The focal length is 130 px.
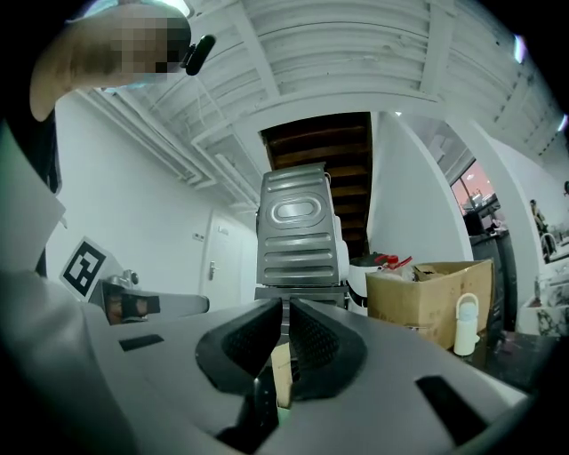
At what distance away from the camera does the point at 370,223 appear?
2010 mm

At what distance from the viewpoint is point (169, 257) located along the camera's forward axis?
4.578 feet

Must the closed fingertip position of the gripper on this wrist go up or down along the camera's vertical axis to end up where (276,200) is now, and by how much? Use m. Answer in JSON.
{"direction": "up", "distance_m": 0.254}

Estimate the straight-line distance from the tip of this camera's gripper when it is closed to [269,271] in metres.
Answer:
0.67

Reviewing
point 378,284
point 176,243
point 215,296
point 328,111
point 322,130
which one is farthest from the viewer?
point 215,296

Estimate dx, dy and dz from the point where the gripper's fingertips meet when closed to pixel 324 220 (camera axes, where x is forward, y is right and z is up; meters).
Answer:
(0.648, 0.237, 0.108)

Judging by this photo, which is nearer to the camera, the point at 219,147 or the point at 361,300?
the point at 361,300

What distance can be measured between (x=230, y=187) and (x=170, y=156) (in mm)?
1025

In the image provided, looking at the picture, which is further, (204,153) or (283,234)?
(204,153)

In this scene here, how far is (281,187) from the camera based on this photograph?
35.81 inches

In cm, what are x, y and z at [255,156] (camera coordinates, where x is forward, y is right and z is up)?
(158.0, -37.0, 94.8)

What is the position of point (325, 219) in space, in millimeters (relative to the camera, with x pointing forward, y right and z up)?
(753, 240, 60)

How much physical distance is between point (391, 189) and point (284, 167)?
4.321 feet

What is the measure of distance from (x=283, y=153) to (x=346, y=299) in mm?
1684

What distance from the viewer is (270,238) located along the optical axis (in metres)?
0.81

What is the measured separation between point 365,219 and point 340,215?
0.40m

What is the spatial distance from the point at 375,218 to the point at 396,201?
2.153 feet

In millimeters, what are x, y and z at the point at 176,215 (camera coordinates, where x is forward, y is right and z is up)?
(1550, -1485, 205)

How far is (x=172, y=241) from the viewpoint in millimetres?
1470

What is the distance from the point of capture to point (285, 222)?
0.82m

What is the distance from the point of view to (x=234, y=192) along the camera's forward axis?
2234 millimetres

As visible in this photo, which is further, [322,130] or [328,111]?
[322,130]

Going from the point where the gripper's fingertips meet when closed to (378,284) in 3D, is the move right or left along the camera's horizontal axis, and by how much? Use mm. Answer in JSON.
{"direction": "right", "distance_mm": 521}

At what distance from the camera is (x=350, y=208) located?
6.074ft

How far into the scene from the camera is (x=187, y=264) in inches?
64.41

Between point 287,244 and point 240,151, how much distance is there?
162.3 centimetres

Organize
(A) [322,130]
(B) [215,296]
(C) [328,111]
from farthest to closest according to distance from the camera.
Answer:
1. (B) [215,296]
2. (A) [322,130]
3. (C) [328,111]
